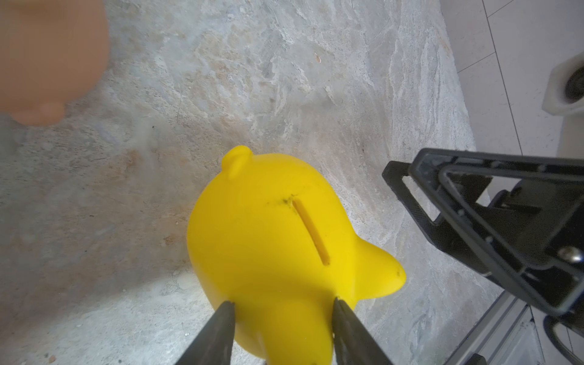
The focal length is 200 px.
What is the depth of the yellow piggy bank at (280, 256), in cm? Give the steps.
Real span ~ 7.2 cm
Opposite edges: (230, 301), (341, 203)
Span in the image = sqrt((341 - 230)**2 + (301 - 203)**2) = 148 px
Depth = focal length * real span / span in the image = 200 * 7.2 / 148 = 9.7 cm
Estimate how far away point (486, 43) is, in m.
0.39
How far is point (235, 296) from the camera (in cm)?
9.2
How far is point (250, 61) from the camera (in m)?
0.20
